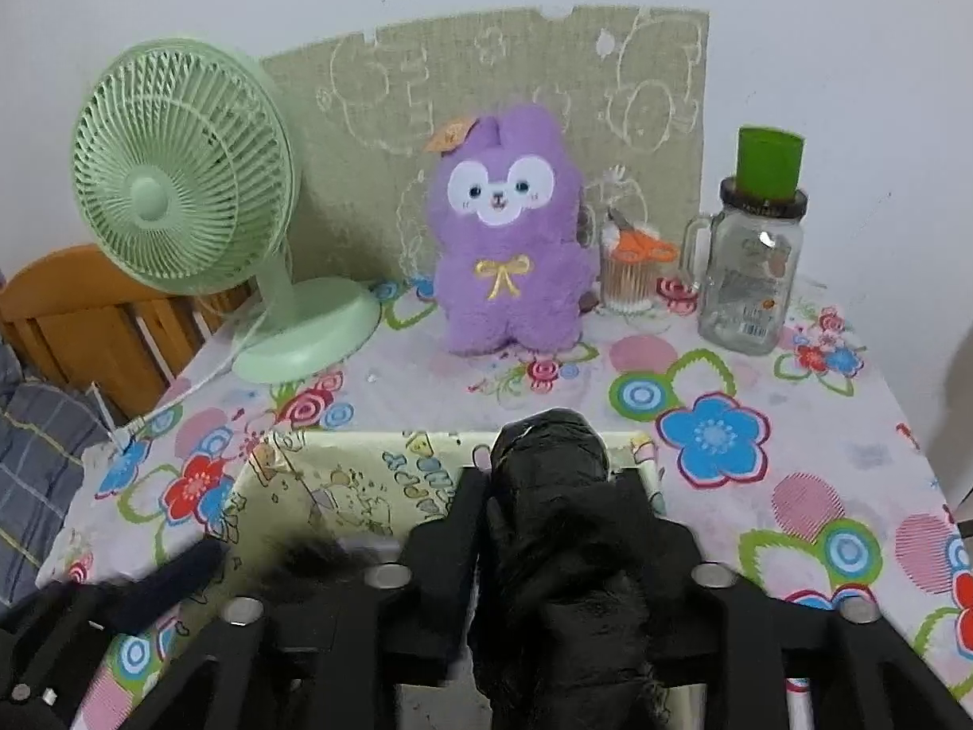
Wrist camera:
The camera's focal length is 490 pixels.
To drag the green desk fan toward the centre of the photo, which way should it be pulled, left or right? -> Right.
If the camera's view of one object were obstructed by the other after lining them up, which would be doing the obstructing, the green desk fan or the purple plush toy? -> The green desk fan.
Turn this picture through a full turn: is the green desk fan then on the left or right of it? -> Left.
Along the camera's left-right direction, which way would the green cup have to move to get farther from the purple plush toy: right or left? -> Right.
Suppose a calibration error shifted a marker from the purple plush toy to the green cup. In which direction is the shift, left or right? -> Right.
